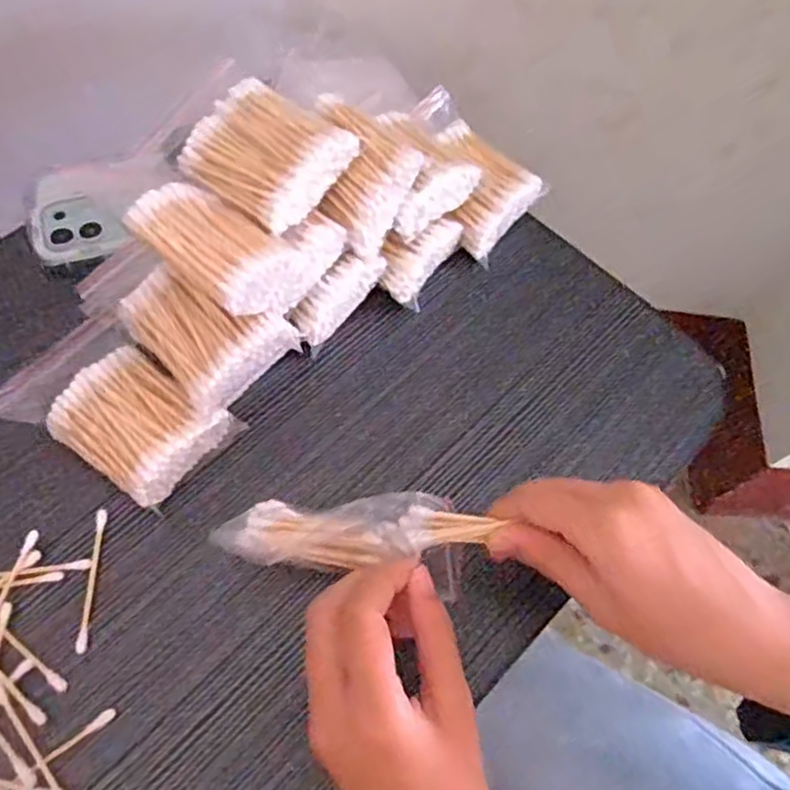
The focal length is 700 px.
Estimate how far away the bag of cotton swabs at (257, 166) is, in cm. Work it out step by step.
Edges: (203, 117), (324, 196)
Real size ≈ 7.6 cm
Size in pixels = √((324 - 203)² + (196 - 117)²) = 145 px
Depth = focal length × real size / size in pixels = 700 × 7.6 / 145 = 36.7 cm
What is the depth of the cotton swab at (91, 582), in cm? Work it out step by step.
Edges: (102, 508), (79, 655)
Real size ≈ 7.4 cm
Size in pixels = √((102 - 79)² + (655 - 508)²) = 149 px
Depth = focal length × real size / size in pixels = 700 × 7.4 / 149 = 34.8 cm
